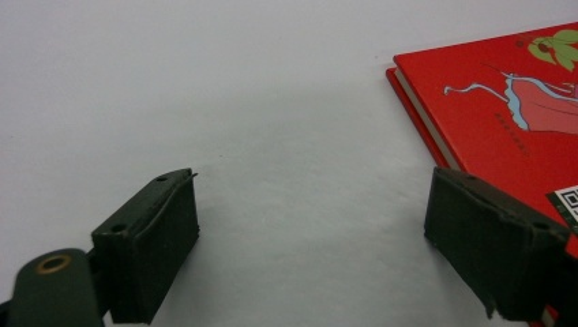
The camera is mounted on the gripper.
The camera is separated from pixel (401, 168) by 0.113 metres.
Of pixel (417, 259) and pixel (495, 229), the shallower in depth is pixel (495, 229).
Relative to the camera, pixel (74, 301) sits at a depth of 0.048 metres.
Pixel (370, 211) has a depth from the camera of 0.104 metres.
The distance from the camera to pixel (120, 82) is 0.135 metres.
The distance between the camera and pixel (492, 266) comes out to 0.065 metres.
Pixel (401, 168) and pixel (120, 82) sit about 0.128 metres from each other.
Measured in 3D, the distance from pixel (370, 211) to pixel (417, 259) is 0.021 metres.
